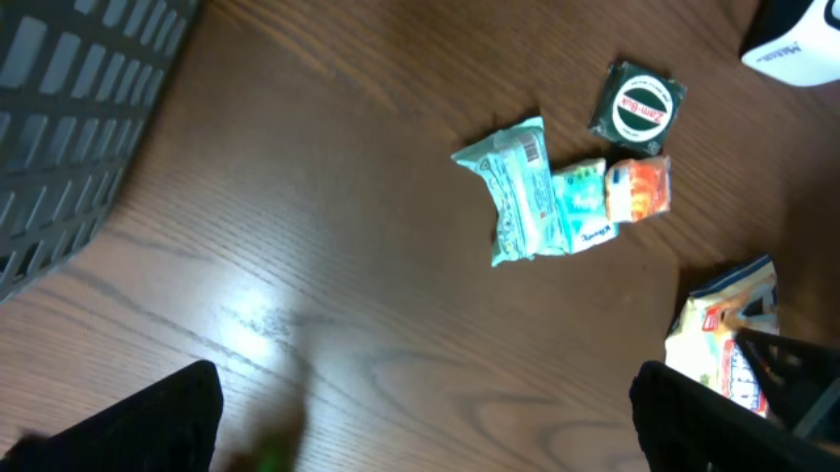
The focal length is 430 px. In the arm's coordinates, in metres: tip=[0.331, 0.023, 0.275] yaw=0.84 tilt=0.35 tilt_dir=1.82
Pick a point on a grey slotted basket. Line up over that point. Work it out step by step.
Grey slotted basket: at (88, 50)
Where the gripper would land: (357, 221)
Gap right in the picture ≈ -0.131 m
Gap up in the picture ≈ 0.101 m
Picture right, in the arm's axes = (cos(yaw), sin(yaw)) = (cos(0.84), sin(0.84)) = (0.667, 0.745)
Picture up, in the arm's axes = (-sin(yaw), cos(yaw)) = (-0.745, 0.667)
Move = gap right × picture right + gap up × picture up = -0.131 × (0.667, 0.745) + 0.101 × (-0.745, 0.667) = (-0.163, -0.030) m
Target = tip + move = (0.331, 0.023) + (-0.163, -0.030) = (0.168, -0.007) m
Distance to move = √((-0.163)² + (-0.030)²) = 0.166 m
Lined up to begin with (within 0.02 m)? 0.166 ≥ 0.02, so no
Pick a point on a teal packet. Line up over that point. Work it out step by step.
Teal packet: at (505, 157)
Where the gripper would land: (357, 221)
Gap right in the picture ≈ 0.118 m
Gap up in the picture ≈ 0.054 m
Picture right, in the arm's axes = (cos(yaw), sin(yaw)) = (cos(0.84), sin(0.84)) = (0.667, 0.745)
Picture up, in the arm's axes = (-sin(yaw), cos(yaw)) = (-0.745, 0.667)
Move = gap right × picture right + gap up × picture up = 0.118 × (0.667, 0.745) + 0.054 × (-0.745, 0.667) = (0.038, 0.124) m
Target = tip + move = (0.331, 0.023) + (0.038, 0.124) = (0.369, 0.147) m
Distance to move = √(0.038² + 0.124²) = 0.130 m
Lined up to begin with (within 0.02 m)? 0.130 ≥ 0.02, so no
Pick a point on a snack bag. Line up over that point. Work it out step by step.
Snack bag: at (637, 177)
Where the gripper would land: (357, 221)
Gap right in the picture ≈ 0.230 m
Gap up in the picture ≈ 0.040 m
Picture right, in the arm's axes = (cos(yaw), sin(yaw)) = (cos(0.84), sin(0.84)) = (0.667, 0.745)
Picture up, in the arm's axes = (-sin(yaw), cos(yaw)) = (-0.745, 0.667)
Move = gap right × picture right + gap up × picture up = 0.230 × (0.667, 0.745) + 0.040 × (-0.745, 0.667) = (0.124, 0.198) m
Target = tip + move = (0.331, 0.023) + (0.124, 0.198) = (0.455, 0.221) m
Distance to move = √(0.124² + 0.198²) = 0.234 m
Lined up to begin with (within 0.02 m)? 0.234 ≥ 0.02, so no
